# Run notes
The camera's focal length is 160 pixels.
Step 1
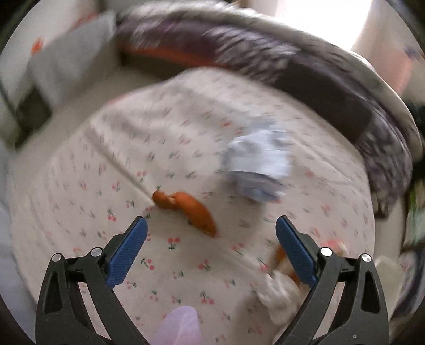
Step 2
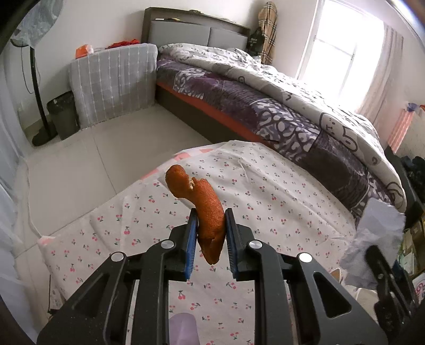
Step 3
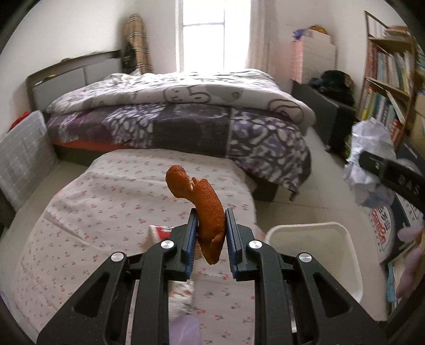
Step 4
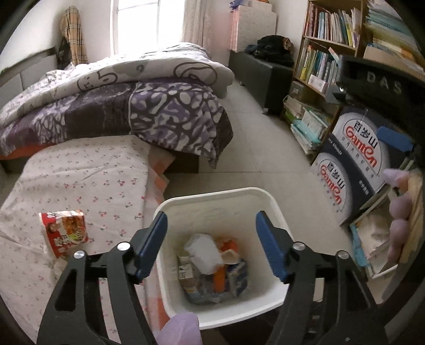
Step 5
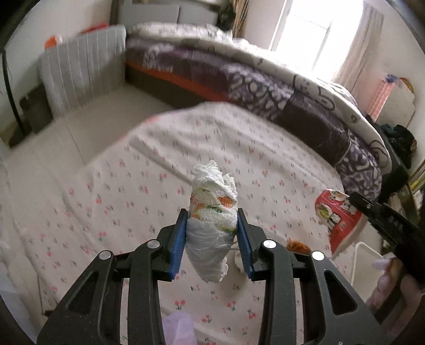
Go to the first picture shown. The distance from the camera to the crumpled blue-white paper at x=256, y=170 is 6 inches.
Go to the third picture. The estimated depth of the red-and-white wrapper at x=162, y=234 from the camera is 9 inches.
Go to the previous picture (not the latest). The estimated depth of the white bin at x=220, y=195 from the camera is 12 inches.
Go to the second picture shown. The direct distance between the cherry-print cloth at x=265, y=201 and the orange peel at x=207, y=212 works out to 12 inches.
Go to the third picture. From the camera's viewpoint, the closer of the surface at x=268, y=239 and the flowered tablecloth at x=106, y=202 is the surface at x=268, y=239.
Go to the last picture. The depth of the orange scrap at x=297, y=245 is 10 inches.
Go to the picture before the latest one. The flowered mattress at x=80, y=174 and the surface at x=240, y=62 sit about 70 inches from each other.
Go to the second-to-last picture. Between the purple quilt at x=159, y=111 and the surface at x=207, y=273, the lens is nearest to the surface at x=207, y=273.
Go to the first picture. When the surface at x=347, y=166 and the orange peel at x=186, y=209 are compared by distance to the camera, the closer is the orange peel at x=186, y=209.
